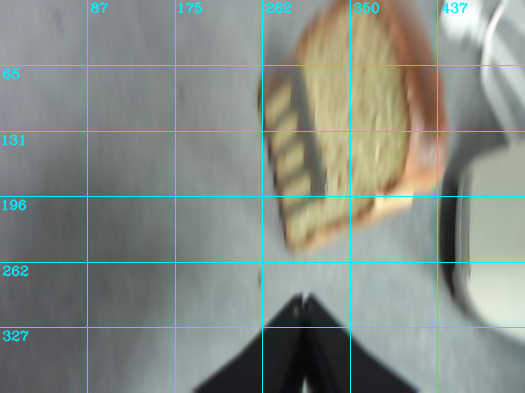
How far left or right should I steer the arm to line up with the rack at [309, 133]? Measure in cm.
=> 0.4 cm right
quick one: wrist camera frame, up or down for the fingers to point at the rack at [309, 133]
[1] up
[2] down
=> 1
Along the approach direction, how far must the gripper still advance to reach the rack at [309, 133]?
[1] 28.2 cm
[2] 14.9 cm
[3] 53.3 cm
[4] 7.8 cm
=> 2
